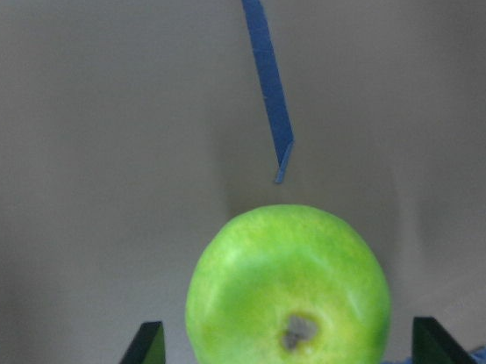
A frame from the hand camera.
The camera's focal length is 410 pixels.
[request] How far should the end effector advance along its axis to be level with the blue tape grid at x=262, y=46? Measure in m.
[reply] 0.051 meters
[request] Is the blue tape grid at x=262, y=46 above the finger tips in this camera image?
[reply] yes
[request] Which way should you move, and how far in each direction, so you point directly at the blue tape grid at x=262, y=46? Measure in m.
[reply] 0.008 meters to the left / 0.119 meters up
